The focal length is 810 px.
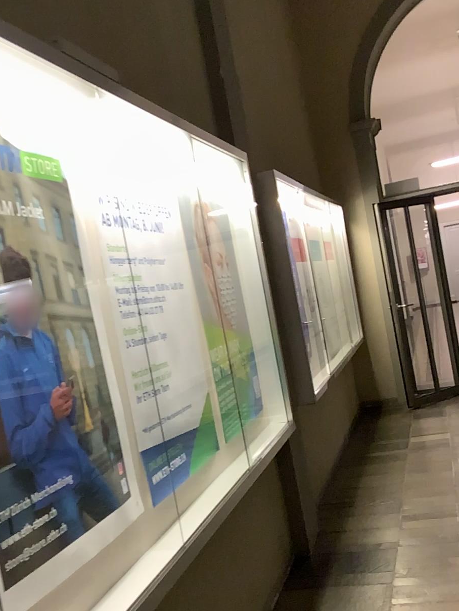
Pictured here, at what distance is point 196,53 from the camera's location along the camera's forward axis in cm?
426

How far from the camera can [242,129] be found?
4662 millimetres

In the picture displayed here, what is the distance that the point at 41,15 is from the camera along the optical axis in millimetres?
2467

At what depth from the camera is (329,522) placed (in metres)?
4.83

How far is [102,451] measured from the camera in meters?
2.24

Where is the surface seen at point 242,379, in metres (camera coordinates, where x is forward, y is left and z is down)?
(3.83, -0.06, 0.35)

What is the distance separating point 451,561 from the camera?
394cm

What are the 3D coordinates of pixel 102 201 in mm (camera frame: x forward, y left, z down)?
(2555, 404, -331)

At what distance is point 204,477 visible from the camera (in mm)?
2997

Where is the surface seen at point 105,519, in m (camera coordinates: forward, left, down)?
(2.13, 0.33, 0.58)

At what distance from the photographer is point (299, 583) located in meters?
4.02

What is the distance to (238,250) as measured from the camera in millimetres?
4020

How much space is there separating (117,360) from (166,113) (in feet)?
3.92

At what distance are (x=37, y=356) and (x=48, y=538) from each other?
436mm
